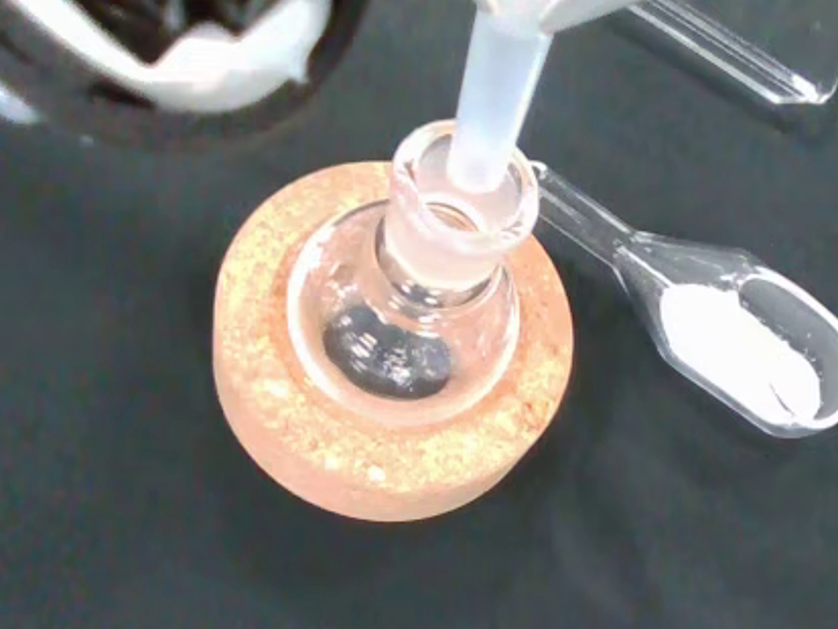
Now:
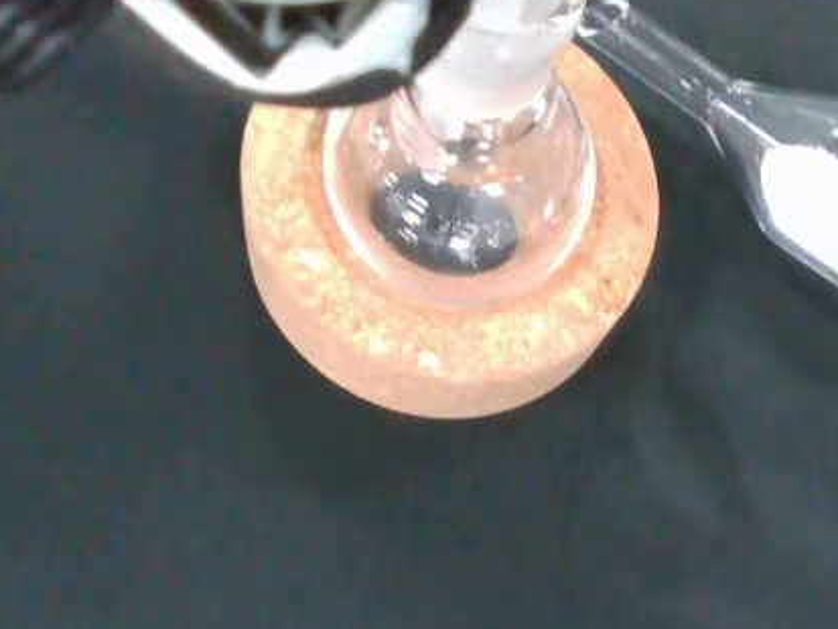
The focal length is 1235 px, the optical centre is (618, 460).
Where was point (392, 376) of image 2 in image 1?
[343, 487]
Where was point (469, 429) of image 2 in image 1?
[408, 530]
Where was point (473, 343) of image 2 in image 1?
[414, 459]
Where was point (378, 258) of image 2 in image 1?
[332, 386]
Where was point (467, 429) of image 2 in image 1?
[406, 530]
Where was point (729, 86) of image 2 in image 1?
[632, 236]
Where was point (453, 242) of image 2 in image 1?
[397, 372]
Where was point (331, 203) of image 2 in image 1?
[293, 339]
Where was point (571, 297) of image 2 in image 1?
[498, 419]
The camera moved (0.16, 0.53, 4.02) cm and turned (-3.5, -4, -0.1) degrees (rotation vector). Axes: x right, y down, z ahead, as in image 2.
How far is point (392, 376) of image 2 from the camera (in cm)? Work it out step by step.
In image 1: (343, 487)
Lens distortion: small
With the camera's turn undone = (343, 487) rotated by (3.5, 4, 0.1) degrees = (432, 411)
Parallax in x = 432 - 392 = 40 px
Pixels from centre = 432 - 618 = -186 px
Depth = (focal length * move right - pixels from centre * move ahead) / parallax = (1235 * 0.16 - (-186) * 4.02) / 40 = (197.6 - (-747.72)) / 40 = 945.32 / 40 = 23.6 cm
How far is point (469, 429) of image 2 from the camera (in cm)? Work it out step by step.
In image 1: (408, 530)
Lens distortion: small
With the camera's turn undone = (408, 530) rotated by (3.5, 4, 0.1) degrees = (496, 454)
Parallax in x = 496 - 469 = 27 px
Pixels from centre = 496 - 618 = -122 px
Depth = (focal length * move right - pixels from centre * move ahead) / parallax = (1235 * 0.16 - (-122) * 4.02) / 27 = (197.6 - (-490.44)) / 27 = 688.04 / 27 = 25.5 cm
